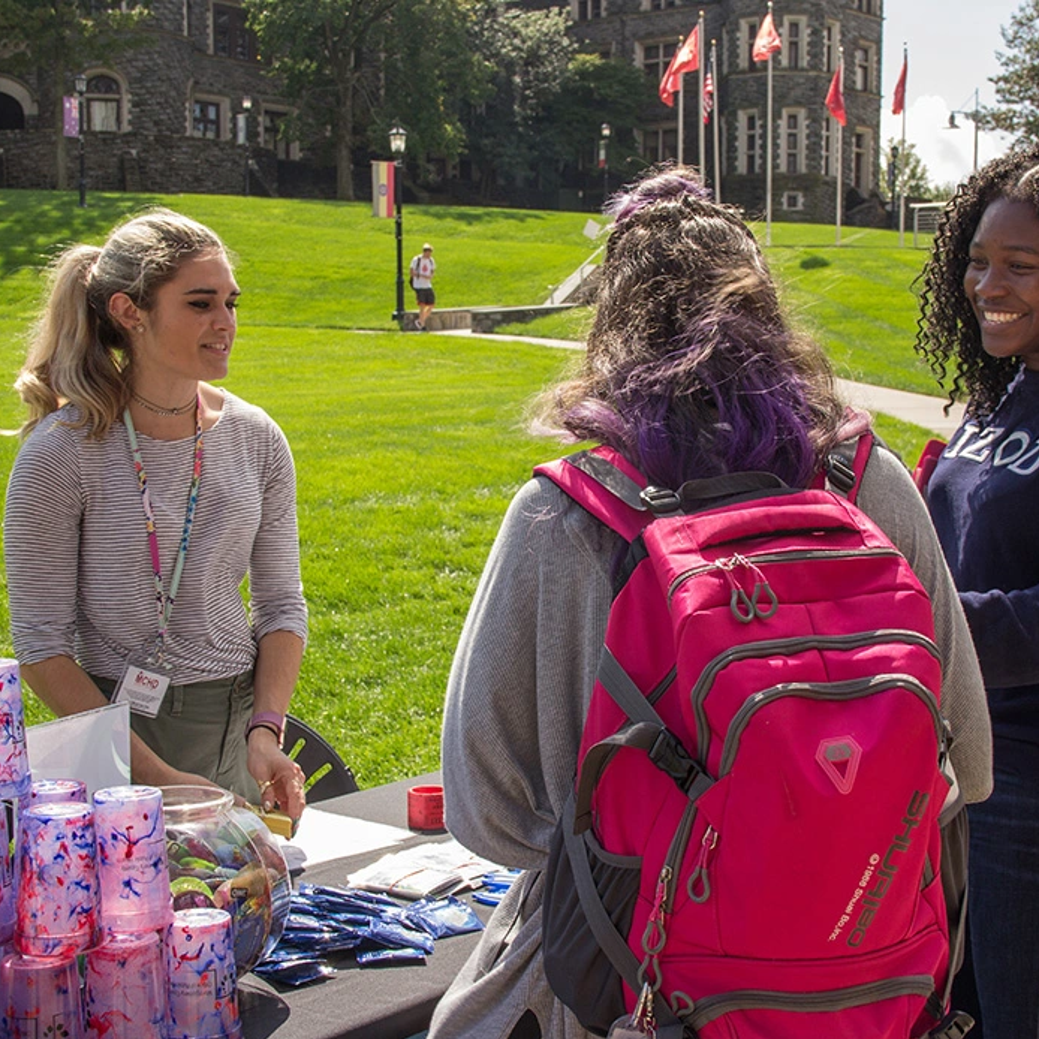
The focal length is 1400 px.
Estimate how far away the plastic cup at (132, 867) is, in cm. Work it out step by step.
Endpoints: (129, 785), (137, 932)
Actual span ≈ 19.5 cm
Apparent span = √((137 - 129)² + (932 - 785)²) = 147 px
Depth = focal length × actual span / apparent span = 1400 × 19.5 / 147 = 185.7 cm
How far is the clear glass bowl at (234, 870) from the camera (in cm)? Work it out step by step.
Endpoints: (220, 788), (239, 977)
Actual span ≈ 29.6 cm
Apparent span = √((239 - 220)² + (977 - 788)²) = 190 px
Depth = focal length × actual span / apparent span = 1400 × 29.6 / 190 = 218.1 cm
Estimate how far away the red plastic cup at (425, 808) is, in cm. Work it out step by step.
Endpoints: (425, 785), (425, 832)
Actual span ≈ 10.7 cm
Apparent span = 832 - 785 = 47 px
Depth = focal length × actual span / apparent span = 1400 × 10.7 / 47 = 318.7 cm
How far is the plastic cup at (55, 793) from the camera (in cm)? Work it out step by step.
Endpoints: (31, 792), (87, 790)
Actual span ≈ 7.6 cm
Apparent span = √((87 - 31)² + (792 - 790)²) = 56 px
Depth = focal length × actual span / apparent span = 1400 × 7.6 / 56 = 190.0 cm
